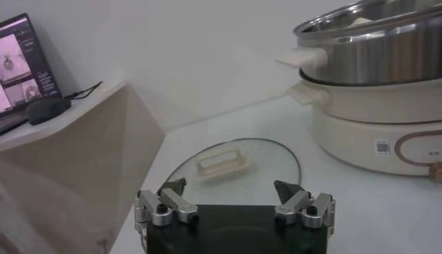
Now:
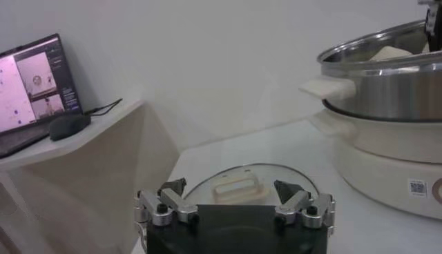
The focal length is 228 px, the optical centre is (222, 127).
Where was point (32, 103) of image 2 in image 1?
[5, 89]
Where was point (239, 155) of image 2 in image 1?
[224, 132]
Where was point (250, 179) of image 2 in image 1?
[232, 151]
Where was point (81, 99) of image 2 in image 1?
[59, 84]
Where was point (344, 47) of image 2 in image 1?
[319, 20]
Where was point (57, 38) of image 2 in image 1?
[26, 18]
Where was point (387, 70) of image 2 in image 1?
[356, 36]
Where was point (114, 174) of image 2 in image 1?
[99, 159]
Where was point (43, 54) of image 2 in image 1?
[12, 36]
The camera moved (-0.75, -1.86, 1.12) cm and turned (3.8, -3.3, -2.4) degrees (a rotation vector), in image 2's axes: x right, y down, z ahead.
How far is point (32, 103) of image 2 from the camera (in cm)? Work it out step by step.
In image 1: (5, 89)
Lens distortion: small
With the camera's turn undone = (5, 89) rotated by (-3.8, 3.3, 2.4) degrees = (32, 98)
Shift in y = 98 - 103 = -5 px, too small to triangulate
Depth by eye: about 72.3 cm
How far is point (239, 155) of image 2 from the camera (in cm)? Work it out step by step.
In image 1: (224, 132)
Lens distortion: small
With the camera's turn undone = (224, 132) rotated by (-3.8, 3.3, 2.4) degrees = (237, 148)
Shift in y = 148 - 155 = -7 px, too small to triangulate
Depth by eye: about 61.2 cm
